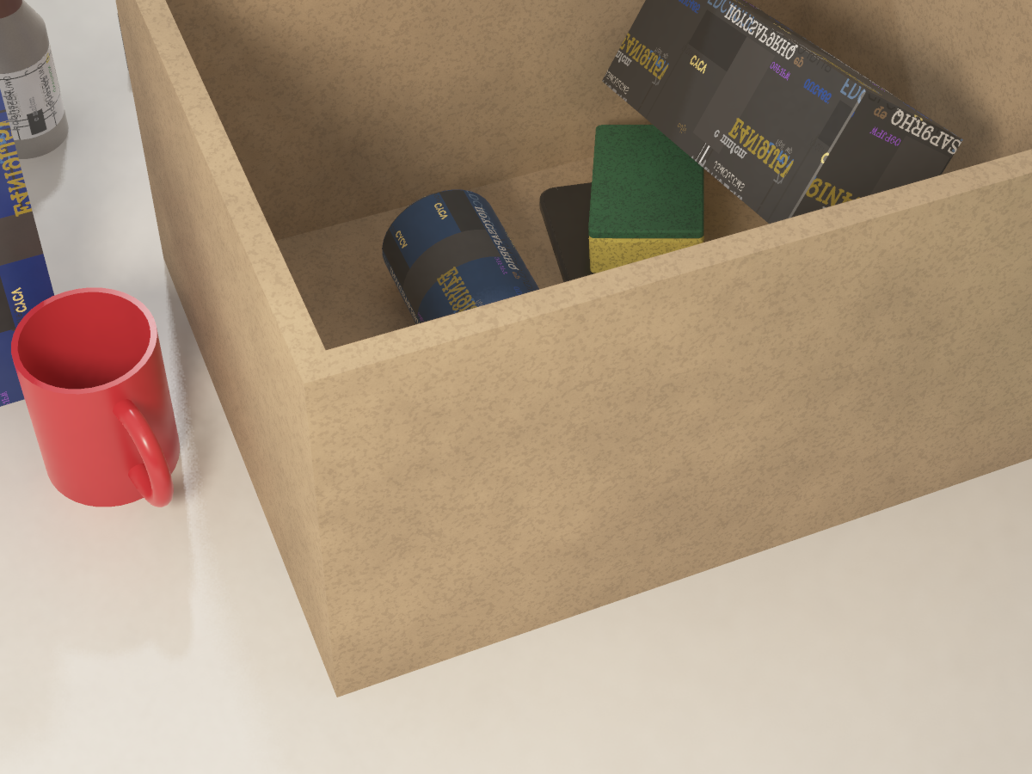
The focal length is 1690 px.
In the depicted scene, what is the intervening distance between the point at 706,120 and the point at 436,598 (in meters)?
0.28

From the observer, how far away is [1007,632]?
79.9 cm

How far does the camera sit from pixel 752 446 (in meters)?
0.75

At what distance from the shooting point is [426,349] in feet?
2.01

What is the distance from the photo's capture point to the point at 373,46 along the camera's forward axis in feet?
2.88

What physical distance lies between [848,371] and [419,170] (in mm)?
318

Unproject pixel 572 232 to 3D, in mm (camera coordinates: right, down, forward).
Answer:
(32, -87, 949)

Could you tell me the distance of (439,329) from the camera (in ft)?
2.02

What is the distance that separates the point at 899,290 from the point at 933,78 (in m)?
0.21

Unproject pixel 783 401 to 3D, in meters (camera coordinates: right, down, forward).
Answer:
(0.116, 0.006, 0.733)

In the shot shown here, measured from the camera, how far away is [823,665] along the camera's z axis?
0.78 m

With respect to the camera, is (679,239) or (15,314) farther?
(679,239)

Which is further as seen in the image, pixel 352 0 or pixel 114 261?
pixel 114 261

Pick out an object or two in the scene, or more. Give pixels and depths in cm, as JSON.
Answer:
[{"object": "sponge", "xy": [641, 197], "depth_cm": 91.8}, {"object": "box", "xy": [770, 108], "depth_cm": 79.9}]

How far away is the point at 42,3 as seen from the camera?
108.8 centimetres

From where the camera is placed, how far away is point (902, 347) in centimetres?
73.9

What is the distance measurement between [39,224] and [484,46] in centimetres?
27.4

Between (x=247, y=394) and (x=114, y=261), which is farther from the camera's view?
(x=114, y=261)
